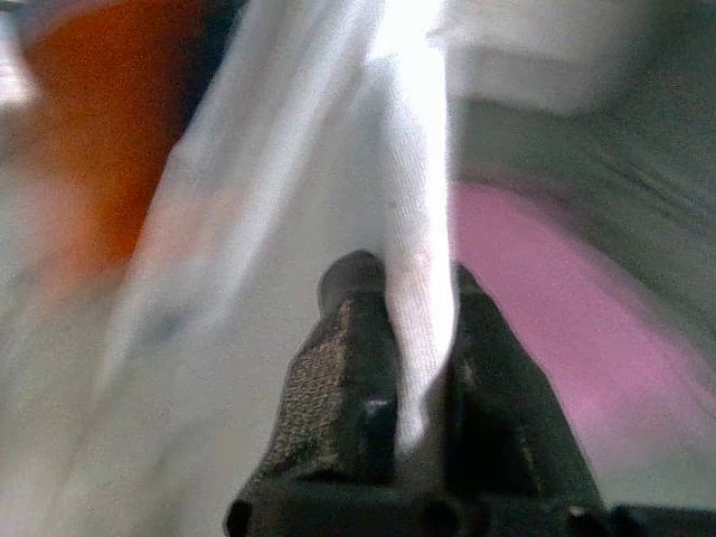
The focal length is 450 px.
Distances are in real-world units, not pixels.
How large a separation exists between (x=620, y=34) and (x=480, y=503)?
1.168m

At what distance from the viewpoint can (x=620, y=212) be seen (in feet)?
3.148

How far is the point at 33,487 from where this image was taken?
2.759 ft

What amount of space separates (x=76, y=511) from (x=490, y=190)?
1001 millimetres

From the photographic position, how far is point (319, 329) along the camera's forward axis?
6.7 cm

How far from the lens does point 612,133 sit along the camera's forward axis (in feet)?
3.254

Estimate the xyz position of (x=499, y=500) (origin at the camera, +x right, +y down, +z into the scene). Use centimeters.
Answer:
(1.9, 3.2, 6.3)

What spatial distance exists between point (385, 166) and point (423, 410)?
3.9 centimetres

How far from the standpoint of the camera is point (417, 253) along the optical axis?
0.068 m

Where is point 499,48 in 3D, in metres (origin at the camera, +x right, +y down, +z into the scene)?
(0.274, -0.430, 0.894)

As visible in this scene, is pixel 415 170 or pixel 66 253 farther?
pixel 66 253

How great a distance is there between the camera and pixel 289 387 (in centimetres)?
6.0

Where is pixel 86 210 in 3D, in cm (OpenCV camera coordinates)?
(-50.6, -10.4, 83.7)

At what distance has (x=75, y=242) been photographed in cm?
84.8

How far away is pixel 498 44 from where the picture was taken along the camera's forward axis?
2.917 feet

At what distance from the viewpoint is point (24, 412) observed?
3.073ft

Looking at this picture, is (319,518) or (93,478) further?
(93,478)

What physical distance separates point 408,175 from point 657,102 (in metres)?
1.073

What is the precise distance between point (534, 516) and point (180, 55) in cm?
98.7

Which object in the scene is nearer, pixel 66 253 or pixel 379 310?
pixel 379 310
